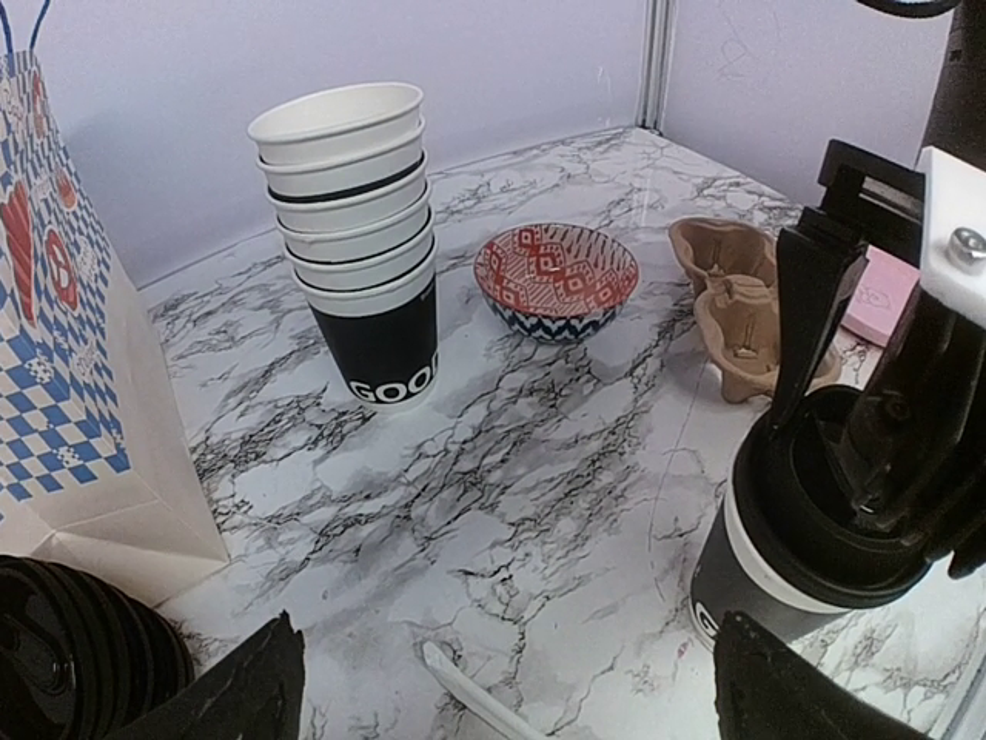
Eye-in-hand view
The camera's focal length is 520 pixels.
[request] Find the left/right offset of the cup at [755, 574] relative to the tips of the gripper.
A: left by 9 cm B: right by 9 cm
[reply] B
[request] Along the gripper's forward direction, how far do the fingertips have left to the cup at [755, 574]?
A: 12 cm B: 6 cm C: 8 cm D: 17 cm
[reply] B
